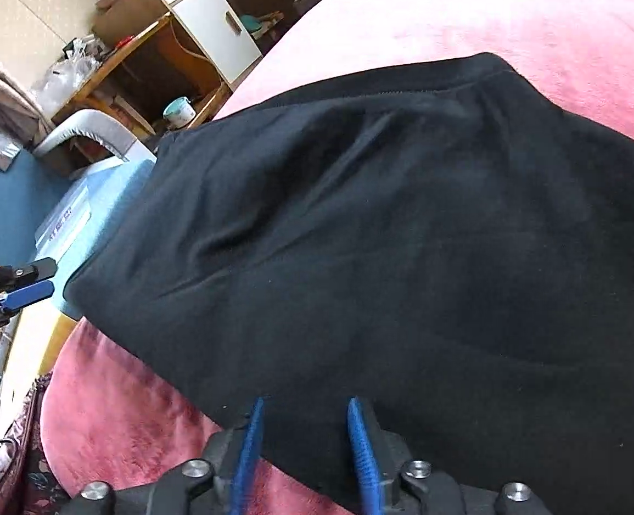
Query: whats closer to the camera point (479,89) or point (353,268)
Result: From the camera's viewpoint, the closer of point (479,89) and point (353,268) is point (353,268).
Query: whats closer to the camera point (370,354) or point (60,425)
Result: From the camera's viewpoint, the closer of point (370,354) and point (60,425) is point (370,354).
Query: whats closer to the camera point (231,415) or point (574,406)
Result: From the camera's viewpoint, the closer of point (231,415) and point (574,406) is point (574,406).
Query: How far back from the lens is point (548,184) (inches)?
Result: The image puts point (548,184) at a depth of 5.3 inches.
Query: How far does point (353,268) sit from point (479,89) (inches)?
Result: Between point (479,89) and point (353,268), the distance is 5.8 inches.
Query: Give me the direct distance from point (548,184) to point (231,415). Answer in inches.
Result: From point (548,184) to point (231,415) it is 7.2 inches.
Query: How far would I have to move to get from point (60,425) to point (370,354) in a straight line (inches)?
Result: A straight line from point (60,425) to point (370,354) would be 8.9 inches long.
